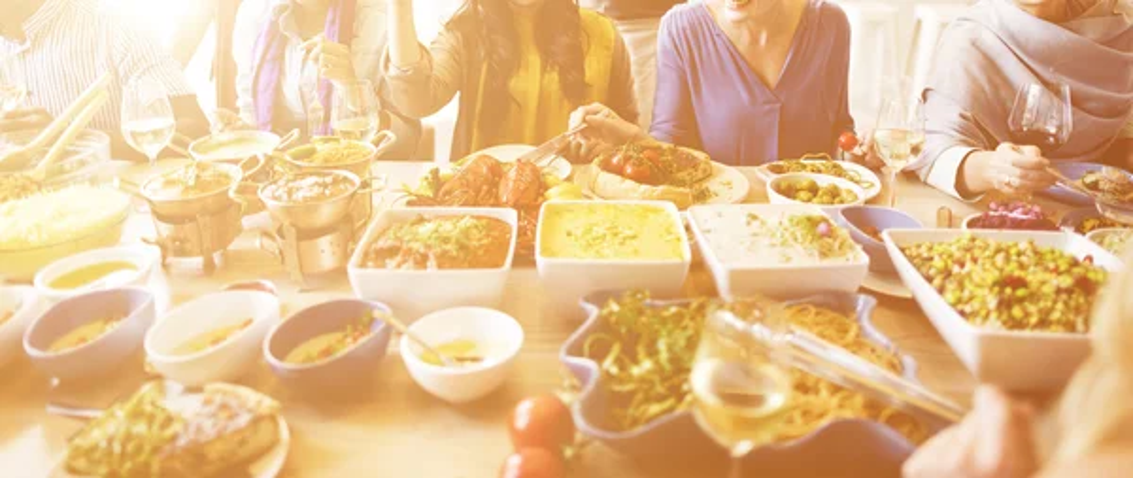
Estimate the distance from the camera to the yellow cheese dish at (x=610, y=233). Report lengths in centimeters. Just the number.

108.0

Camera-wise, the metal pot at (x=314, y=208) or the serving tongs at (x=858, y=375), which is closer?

serving tongs

